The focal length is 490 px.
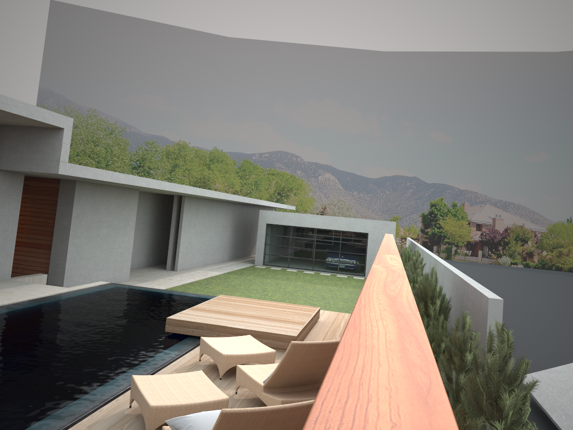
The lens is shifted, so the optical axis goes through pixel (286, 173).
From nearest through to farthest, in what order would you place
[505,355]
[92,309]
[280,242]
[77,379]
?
[505,355], [77,379], [92,309], [280,242]

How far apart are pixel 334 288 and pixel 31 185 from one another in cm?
1109

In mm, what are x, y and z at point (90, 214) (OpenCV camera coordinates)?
(-5365, 1128, 13525)

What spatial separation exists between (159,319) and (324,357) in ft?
14.7

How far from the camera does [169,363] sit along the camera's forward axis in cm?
616

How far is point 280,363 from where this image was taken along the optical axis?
4.53 m

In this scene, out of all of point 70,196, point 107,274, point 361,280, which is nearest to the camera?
point 70,196

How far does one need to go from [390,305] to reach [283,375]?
12.5ft

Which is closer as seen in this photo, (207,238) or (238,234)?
(207,238)

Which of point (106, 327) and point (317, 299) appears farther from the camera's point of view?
point (317, 299)

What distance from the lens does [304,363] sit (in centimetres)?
461

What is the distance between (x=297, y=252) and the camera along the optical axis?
81.0ft

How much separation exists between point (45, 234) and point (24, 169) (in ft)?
12.2

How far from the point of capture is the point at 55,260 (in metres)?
12.7

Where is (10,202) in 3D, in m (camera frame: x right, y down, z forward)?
(-5.95, 0.62, 10.65)

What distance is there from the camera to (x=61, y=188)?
42.3 feet

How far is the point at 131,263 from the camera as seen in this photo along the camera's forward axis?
18851 millimetres

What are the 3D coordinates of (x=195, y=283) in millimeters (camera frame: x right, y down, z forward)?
(-3099, 3728, 16751)

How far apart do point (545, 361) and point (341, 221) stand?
12.5 meters

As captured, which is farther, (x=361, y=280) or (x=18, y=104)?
(x=361, y=280)

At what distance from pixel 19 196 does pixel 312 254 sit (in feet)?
51.8

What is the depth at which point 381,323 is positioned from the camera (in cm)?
98

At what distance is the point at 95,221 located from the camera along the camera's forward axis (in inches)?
543
